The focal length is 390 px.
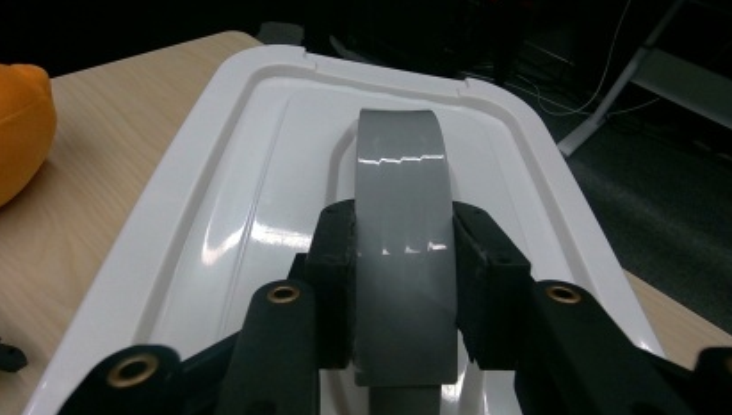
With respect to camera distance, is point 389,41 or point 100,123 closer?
point 100,123

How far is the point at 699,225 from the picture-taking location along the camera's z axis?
1452 millimetres

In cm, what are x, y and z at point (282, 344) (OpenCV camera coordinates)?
(-1.2, 2.0, 5.7)

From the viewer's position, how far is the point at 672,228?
4.653ft

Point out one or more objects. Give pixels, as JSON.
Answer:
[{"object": "grey handle", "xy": [403, 252]}]

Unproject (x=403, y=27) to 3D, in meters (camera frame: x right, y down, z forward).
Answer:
(0.164, -0.791, 1.694)

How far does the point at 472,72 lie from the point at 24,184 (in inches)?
78.04

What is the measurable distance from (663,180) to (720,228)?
10.38 inches

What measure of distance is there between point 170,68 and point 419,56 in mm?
1436

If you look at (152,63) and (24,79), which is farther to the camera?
(152,63)

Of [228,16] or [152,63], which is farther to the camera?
[228,16]

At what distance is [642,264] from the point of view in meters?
1.27

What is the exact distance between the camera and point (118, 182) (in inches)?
13.90

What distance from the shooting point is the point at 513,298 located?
74 millimetres

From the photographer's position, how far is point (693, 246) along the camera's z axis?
136.9cm

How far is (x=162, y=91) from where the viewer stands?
17.80 inches

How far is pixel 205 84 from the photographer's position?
0.47 meters

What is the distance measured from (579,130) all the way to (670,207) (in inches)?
18.26
